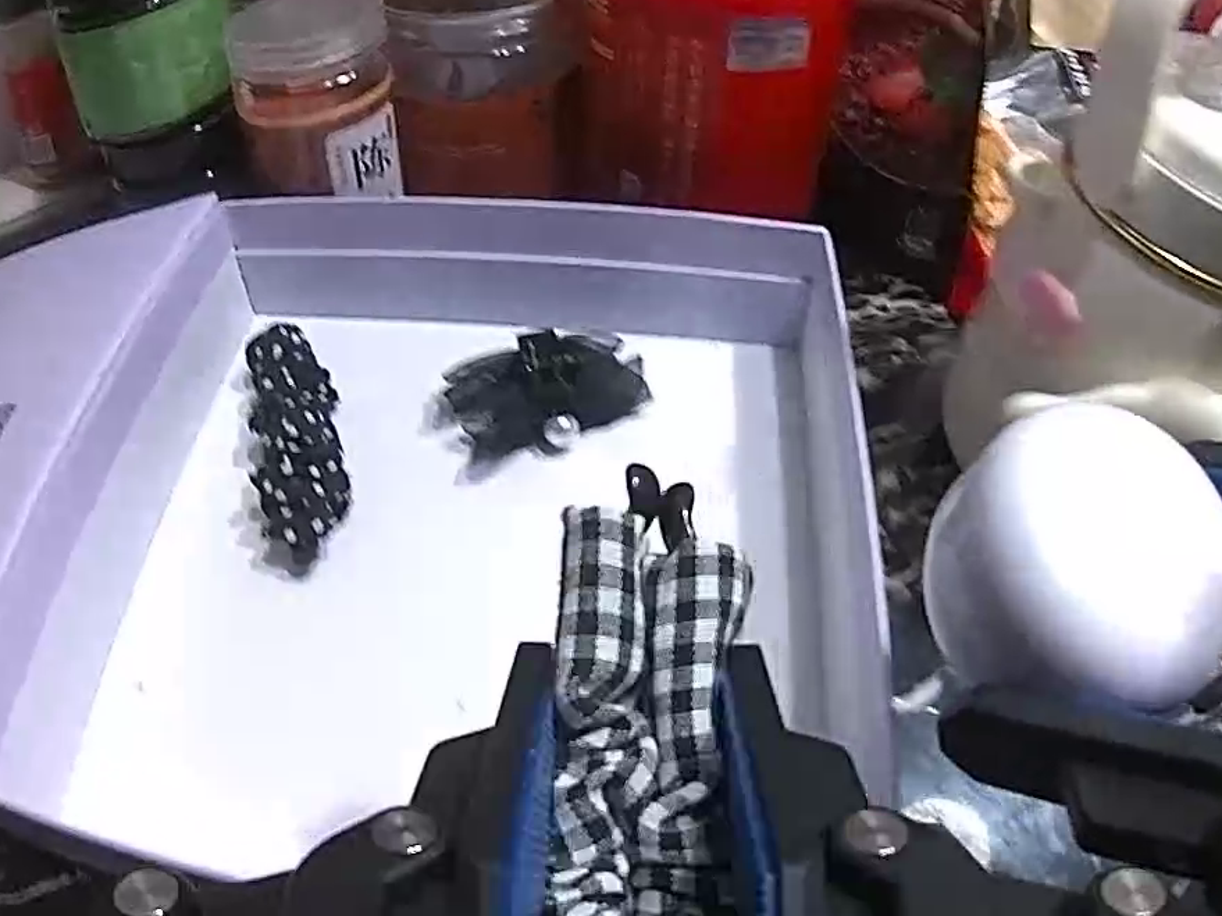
[request] Looking from the camera, should the label 'the polka-dot hair clip at x=296, y=467 is on the left of the black bow clip at x=537, y=398' be rejected?
[reply] no
[request] If the polka-dot hair clip at x=296, y=467 gets towed away from the middle of the image, which side goes first, right or left?
[reply] left
[request] With equal real widths, which would appear wider in the image: the black bow clip at x=537, y=398 or the black-and-white checked scrunchie?
[reply] the black-and-white checked scrunchie
[request] If the polka-dot hair clip at x=296, y=467 were put where the black-and-white checked scrunchie is and the black-and-white checked scrunchie where the polka-dot hair clip at x=296, y=467 is, would the black-and-white checked scrunchie be moving away from the camera?
[reply] yes
